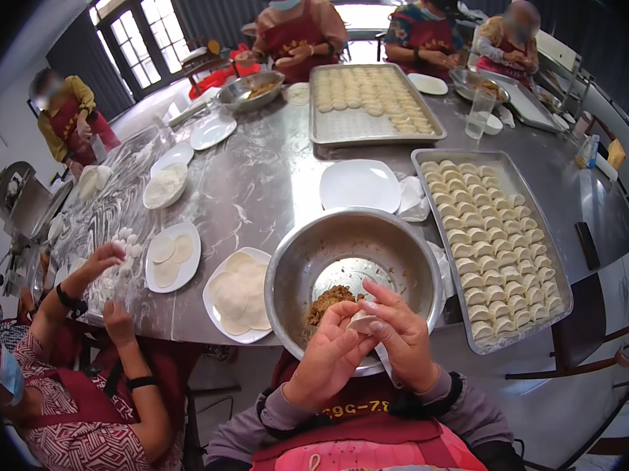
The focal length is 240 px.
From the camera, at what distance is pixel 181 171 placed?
0.596 meters

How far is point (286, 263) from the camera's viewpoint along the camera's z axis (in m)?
0.413

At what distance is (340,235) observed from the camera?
470mm

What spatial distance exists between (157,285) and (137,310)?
10.2cm

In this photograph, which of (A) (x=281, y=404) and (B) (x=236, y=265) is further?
(B) (x=236, y=265)

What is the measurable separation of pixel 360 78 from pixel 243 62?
46.3 centimetres

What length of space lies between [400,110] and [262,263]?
62.2 cm

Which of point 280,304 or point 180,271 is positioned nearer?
point 280,304

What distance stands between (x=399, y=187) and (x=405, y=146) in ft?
0.600

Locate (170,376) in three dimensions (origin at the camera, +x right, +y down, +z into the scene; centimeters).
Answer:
(-36.2, 34.6, 44.1)

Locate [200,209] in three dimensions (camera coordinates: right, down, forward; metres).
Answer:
(-0.305, -0.072, 0.590)

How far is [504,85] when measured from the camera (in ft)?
2.414

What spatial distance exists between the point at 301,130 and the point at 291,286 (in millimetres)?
501

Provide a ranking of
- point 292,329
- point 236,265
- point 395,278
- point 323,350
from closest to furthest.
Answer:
point 323,350 → point 292,329 → point 395,278 → point 236,265

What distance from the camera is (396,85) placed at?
744 mm

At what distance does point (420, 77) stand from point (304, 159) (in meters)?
0.607

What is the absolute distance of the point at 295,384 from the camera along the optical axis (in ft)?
0.787

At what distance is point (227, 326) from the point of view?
415 mm

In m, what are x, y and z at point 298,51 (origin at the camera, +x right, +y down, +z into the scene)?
(-0.071, -0.744, 0.760)

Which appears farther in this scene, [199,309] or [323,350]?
[199,309]

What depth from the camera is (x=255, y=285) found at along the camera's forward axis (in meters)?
0.446

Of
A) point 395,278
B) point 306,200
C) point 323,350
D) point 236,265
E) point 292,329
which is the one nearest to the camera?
point 323,350

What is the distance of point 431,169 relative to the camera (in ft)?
1.727
